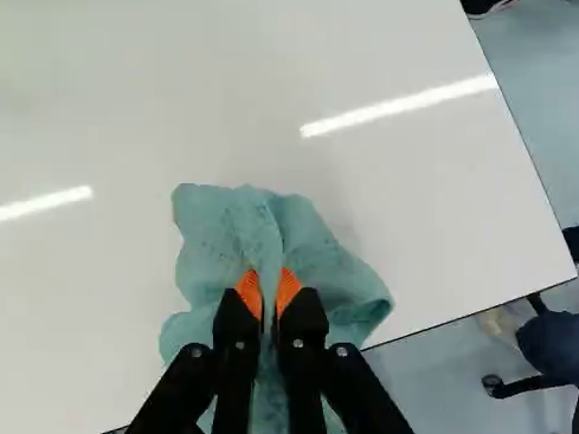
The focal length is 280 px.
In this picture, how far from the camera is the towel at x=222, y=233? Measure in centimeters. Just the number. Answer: 18.6
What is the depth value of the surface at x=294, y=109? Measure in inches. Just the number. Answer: 13.9
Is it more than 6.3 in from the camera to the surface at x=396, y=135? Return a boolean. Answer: True
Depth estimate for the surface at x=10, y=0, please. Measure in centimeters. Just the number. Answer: 35.2
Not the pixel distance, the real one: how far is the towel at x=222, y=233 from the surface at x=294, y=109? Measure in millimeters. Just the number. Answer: 226
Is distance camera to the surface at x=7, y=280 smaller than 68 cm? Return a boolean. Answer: True
